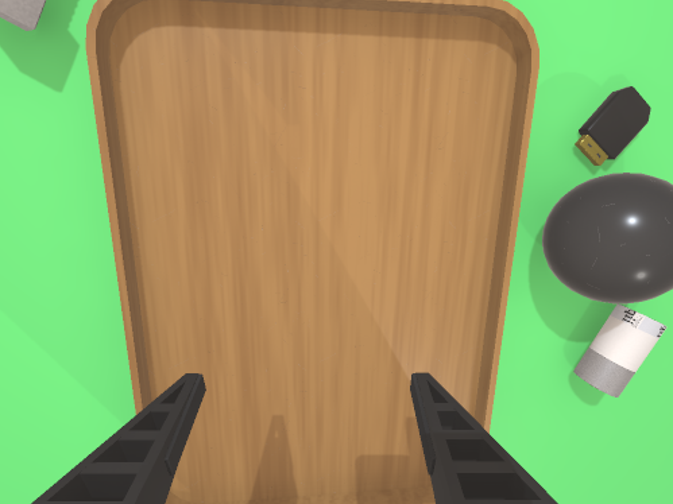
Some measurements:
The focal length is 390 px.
- Estimate the distance from the fingertips to the ball at pixel x=623, y=237. Report lengths in centimeters. Leave out the unit.
= 14.6
- Please say if the spot at pixel x=248, y=454 is on the left or right of the tool.
= left
- As the gripper's camera sees it, which way, up or down, to aim at the spot at pixel x=306, y=65?
= up
